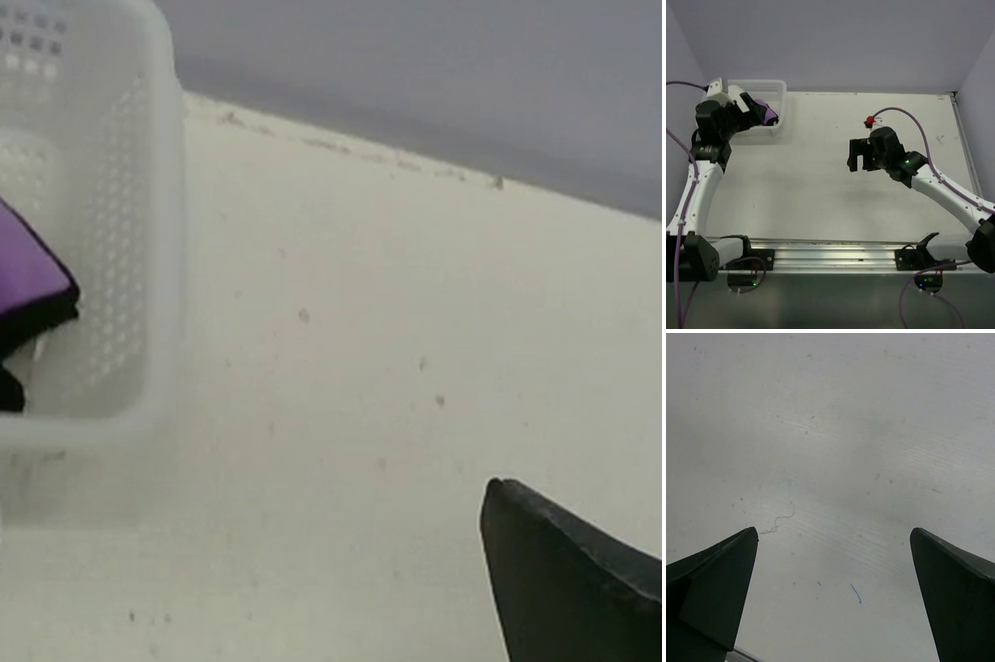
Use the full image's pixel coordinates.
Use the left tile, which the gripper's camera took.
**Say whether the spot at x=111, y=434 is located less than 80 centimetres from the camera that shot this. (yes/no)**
Yes.

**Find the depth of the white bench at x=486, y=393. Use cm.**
Around 57.6 centimetres.

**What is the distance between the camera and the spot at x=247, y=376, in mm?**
Roughly 491 millimetres from the viewpoint.

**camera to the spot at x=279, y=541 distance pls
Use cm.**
It's 45.5 centimetres away.

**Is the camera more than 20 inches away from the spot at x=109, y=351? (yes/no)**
No.

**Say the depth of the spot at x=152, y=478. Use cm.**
Its depth is about 43.5 centimetres.

